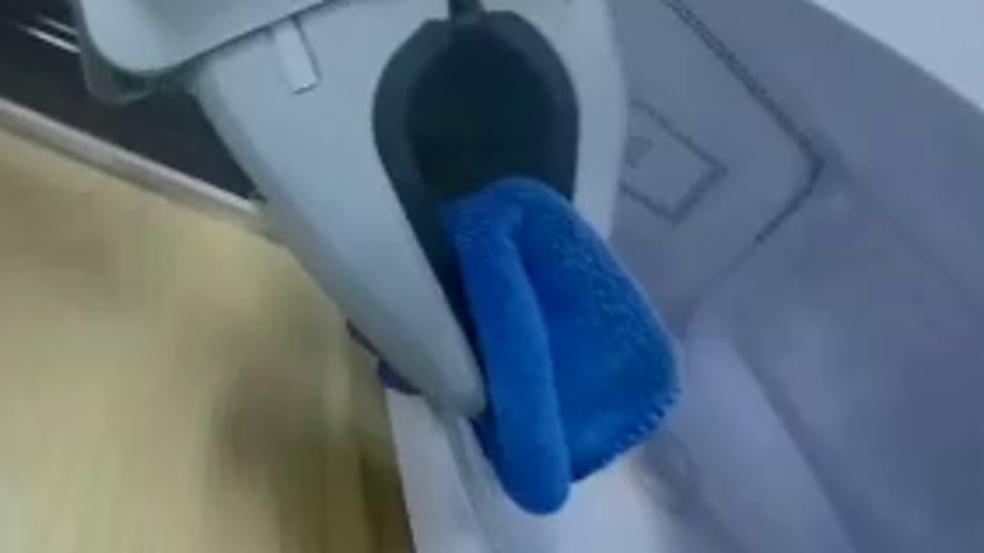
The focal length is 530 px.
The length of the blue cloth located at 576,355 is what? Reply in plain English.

In real life, the blue cloth located at 576,355 is about 7.8 cm long.

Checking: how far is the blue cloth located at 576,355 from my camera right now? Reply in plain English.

From where the picture was taken, the blue cloth located at 576,355 is about 13.6 cm away.

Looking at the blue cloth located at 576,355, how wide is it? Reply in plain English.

Side to side, the width of the blue cloth located at 576,355 is about 4.4 cm.

